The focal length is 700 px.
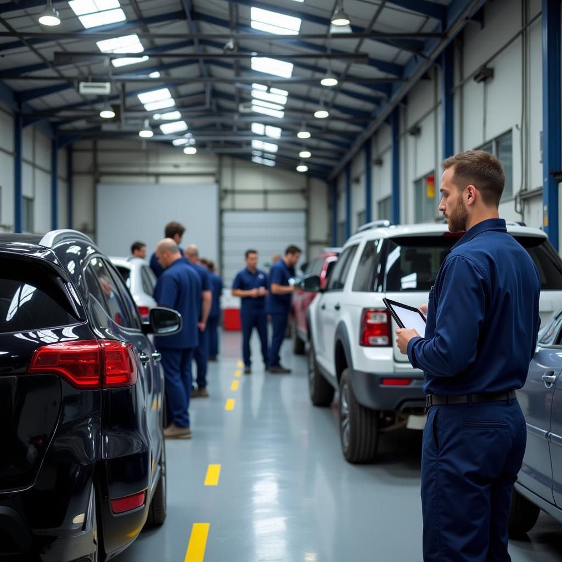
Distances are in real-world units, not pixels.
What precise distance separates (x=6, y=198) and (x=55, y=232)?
19.1 m

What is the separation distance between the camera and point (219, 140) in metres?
25.6

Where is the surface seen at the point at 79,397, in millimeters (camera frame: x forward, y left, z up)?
(2471, 707, -408)

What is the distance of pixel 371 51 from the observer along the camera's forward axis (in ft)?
52.6

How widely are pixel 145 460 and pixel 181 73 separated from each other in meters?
20.1

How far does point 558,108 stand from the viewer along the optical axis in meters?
9.25

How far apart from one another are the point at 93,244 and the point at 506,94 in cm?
975

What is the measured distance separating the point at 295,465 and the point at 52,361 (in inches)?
156

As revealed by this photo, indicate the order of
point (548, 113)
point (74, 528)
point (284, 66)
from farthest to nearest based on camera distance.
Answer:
point (284, 66) > point (548, 113) > point (74, 528)

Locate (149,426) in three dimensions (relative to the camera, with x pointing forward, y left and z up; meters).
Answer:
(3.25, 0.61, -0.67)

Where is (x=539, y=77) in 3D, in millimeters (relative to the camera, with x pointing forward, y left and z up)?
(10203, -3755, 2951)

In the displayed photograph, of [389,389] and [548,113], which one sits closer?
[389,389]

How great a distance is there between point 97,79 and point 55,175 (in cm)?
1097

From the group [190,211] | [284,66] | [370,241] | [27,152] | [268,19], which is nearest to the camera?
[370,241]

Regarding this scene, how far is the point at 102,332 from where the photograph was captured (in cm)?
273

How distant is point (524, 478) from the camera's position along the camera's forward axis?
3848 millimetres

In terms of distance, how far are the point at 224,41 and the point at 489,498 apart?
55.6ft

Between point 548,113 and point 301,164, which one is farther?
point 301,164

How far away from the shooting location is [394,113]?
18.9 metres

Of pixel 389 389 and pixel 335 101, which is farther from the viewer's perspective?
pixel 335 101

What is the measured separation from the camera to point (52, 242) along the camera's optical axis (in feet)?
9.13

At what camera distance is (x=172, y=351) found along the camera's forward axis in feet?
22.4

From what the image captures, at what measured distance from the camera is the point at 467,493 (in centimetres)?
237
